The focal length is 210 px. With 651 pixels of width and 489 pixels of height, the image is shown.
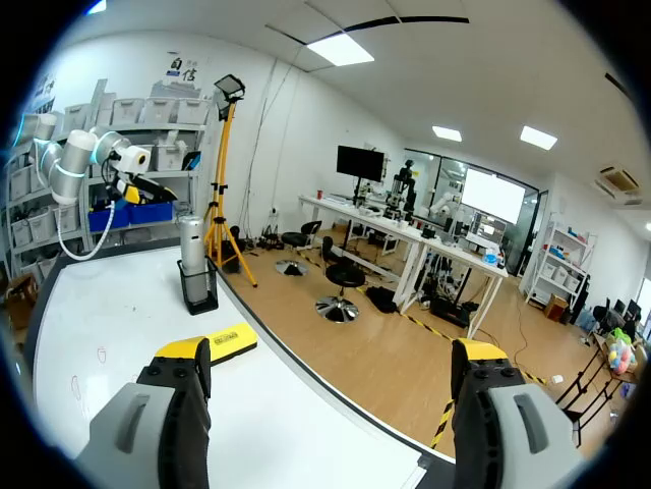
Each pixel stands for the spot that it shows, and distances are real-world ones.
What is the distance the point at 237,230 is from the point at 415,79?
121.02 inches

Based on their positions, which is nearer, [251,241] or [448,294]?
[448,294]

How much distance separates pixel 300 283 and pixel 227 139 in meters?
1.526

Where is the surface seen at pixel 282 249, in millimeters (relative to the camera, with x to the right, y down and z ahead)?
(-659, -4, 2847)

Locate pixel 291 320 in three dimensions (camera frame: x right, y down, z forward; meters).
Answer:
(-0.305, 0.546, 1.571)

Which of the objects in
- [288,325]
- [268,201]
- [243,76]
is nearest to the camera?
[288,325]

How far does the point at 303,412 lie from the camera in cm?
24.5

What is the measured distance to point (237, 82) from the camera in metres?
1.115

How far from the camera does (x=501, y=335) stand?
166.7 cm

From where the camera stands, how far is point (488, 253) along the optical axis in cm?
138.0

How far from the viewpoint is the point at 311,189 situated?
133.61 inches

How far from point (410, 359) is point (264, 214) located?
2504mm

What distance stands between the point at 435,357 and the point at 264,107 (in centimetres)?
326.1

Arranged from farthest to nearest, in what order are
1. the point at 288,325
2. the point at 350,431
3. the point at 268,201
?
the point at 268,201, the point at 288,325, the point at 350,431

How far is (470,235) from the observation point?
1.692 metres

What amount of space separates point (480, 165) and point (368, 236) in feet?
11.663

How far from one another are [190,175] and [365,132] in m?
3.509

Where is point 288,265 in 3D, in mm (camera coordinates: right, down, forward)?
(-486, 182, 2407)

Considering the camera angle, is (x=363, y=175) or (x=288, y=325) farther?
(x=363, y=175)

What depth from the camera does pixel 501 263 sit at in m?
1.394

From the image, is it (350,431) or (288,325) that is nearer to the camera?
(350,431)

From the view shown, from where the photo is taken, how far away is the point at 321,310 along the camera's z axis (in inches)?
68.41

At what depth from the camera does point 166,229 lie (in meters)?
1.716
